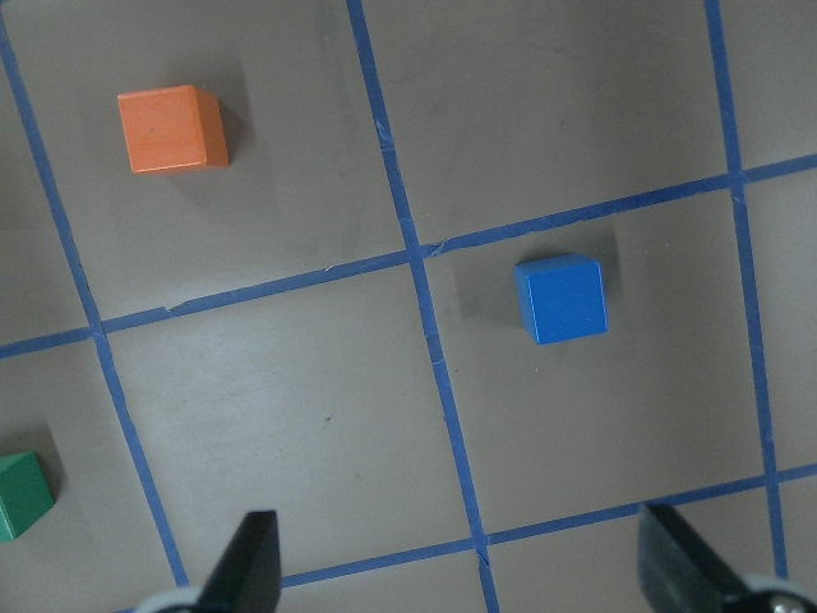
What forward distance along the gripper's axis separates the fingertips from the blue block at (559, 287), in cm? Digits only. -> 23.5
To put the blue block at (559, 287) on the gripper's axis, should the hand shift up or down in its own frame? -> up
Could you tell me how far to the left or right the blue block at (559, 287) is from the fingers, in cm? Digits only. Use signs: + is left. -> -8.5
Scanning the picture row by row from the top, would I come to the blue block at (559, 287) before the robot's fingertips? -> yes
